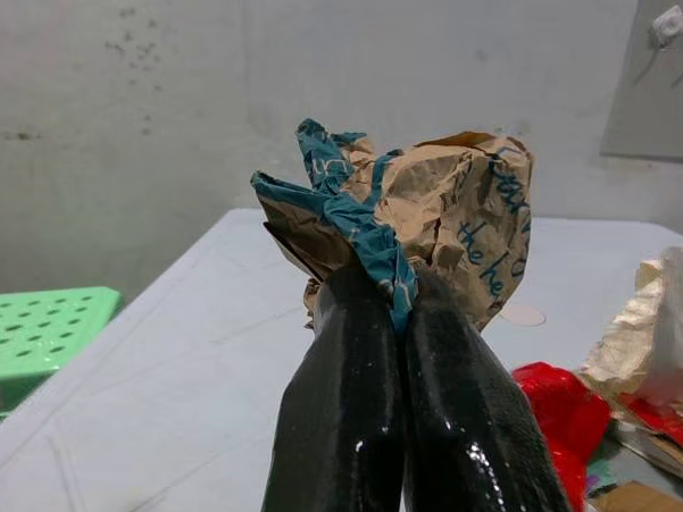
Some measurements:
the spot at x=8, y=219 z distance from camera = 883 millimeters
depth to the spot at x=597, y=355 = 281 millimeters
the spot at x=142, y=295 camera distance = 469 millimeters
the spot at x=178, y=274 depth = 526 millimeters
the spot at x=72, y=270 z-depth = 909 millimeters
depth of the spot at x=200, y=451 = 269 millimeters
